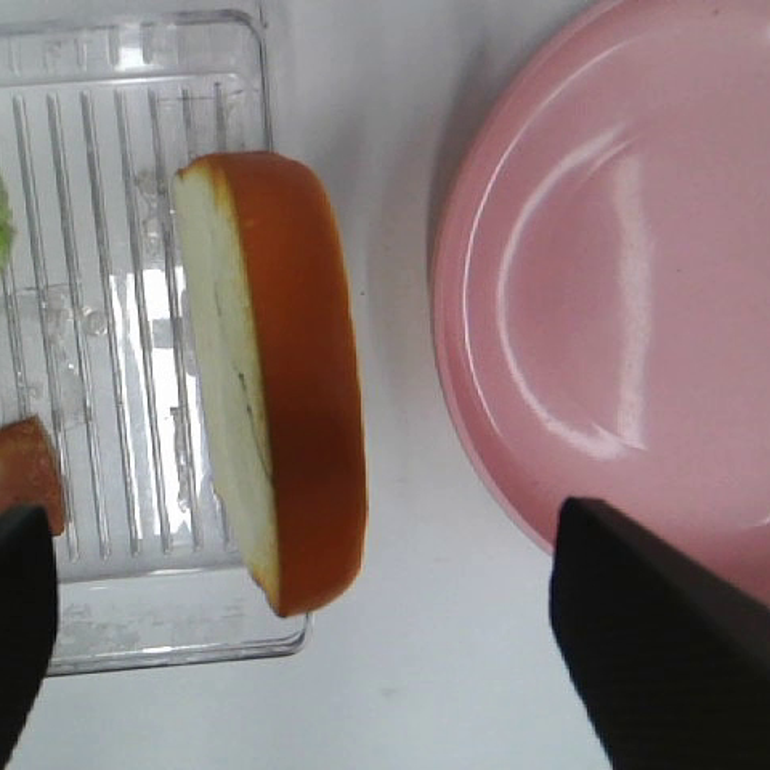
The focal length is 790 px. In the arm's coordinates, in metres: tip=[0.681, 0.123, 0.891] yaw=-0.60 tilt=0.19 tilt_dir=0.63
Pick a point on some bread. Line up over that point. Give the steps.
Bread: pixel (260, 241)
Where the gripper would land: (290, 500)
Offset right in the image ≈ -0.006 m
Offset up in the image ≈ 0.047 m
Image right, in the arm's axes = (cos(yaw), sin(yaw)) = (cos(-0.60), sin(-0.60)) = (0.825, -0.565)
Image up, in the arm's axes = (-sin(yaw), cos(yaw)) = (0.565, 0.825)
Move = offset right × image right + offset up × image up = -0.006 × (0.825, -0.565) + 0.047 × (0.565, 0.825) = (0.022, 0.042) m
New position = tip + move = (0.681, 0.123) + (0.022, 0.042) = (0.703, 0.165) m
Distance to move = √(0.022² + 0.042²) = 0.047 m
Lined up already (within 0.02 m)? 0.047 ≥ 0.02, so no
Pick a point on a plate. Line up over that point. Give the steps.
Plate: pixel (628, 255)
Where the gripper would land: (290, 500)
Offset right in the image ≈ 0.124 m
Offset up in the image ≈ 0.038 m
Image right, in the arm's axes = (cos(yaw), sin(yaw)) = (cos(-0.60), sin(-0.60)) = (0.825, -0.565)
Image up, in the arm's axes = (-sin(yaw), cos(yaw)) = (0.565, 0.825)
Move = offset right × image right + offset up × image up = 0.124 × (0.825, -0.565) + 0.038 × (0.565, 0.825) = (0.124, -0.039) m
New position = tip + move = (0.681, 0.123) + (0.124, -0.039) = (0.805, 0.084) m
Distance to move = √(0.124² + (-0.039)²) = 0.130 m
Lined up already (within 0.02 m)? 0.130 ≥ 0.02, so no
